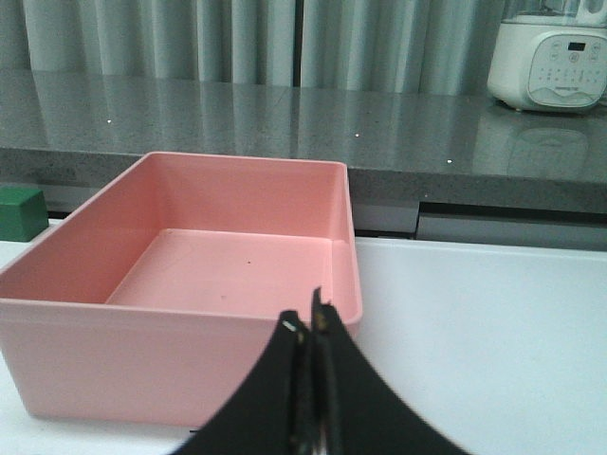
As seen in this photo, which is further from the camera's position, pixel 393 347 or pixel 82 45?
pixel 82 45

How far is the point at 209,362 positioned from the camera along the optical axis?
0.977 feet

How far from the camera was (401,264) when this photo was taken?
1.801 feet

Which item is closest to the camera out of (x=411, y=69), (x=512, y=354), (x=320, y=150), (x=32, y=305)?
(x=32, y=305)

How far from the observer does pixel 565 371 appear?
0.398 meters

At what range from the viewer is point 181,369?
0.302 m

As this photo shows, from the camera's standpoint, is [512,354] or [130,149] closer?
[512,354]

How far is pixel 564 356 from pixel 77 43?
1229 millimetres

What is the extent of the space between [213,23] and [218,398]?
100.6cm

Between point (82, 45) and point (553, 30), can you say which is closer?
point (553, 30)

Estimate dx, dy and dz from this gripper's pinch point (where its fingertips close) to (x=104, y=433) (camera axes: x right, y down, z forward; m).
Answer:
(-0.137, 0.117, 0.206)

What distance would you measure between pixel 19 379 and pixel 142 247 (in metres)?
0.234

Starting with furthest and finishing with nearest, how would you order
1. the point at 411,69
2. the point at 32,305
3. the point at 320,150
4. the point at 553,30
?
the point at 411,69 → the point at 553,30 → the point at 320,150 → the point at 32,305

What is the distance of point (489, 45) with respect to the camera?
43.83 inches

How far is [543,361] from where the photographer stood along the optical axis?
1.338ft

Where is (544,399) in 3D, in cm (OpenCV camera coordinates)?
(19.0, 14.2, 36.7)

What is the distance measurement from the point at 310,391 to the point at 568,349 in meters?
0.415

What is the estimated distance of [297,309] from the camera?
45.7 cm

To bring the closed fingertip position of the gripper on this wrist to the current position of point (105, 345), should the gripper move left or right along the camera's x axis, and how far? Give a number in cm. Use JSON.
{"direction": "left", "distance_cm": 12.5}

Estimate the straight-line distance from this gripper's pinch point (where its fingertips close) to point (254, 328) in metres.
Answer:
0.173

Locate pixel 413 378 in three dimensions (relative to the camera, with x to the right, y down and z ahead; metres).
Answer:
(0.092, 0.132, 0.381)

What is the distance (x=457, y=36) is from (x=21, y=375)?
3.582 feet

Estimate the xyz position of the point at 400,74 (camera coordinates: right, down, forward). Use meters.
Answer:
(0.241, -0.341, 1.125)

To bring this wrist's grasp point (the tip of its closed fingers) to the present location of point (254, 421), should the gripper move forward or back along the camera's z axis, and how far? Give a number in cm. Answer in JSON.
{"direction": "back", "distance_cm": 4.8}

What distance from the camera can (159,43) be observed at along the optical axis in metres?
1.122

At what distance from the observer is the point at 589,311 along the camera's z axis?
1.581 feet

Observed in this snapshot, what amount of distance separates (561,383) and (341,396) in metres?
0.387
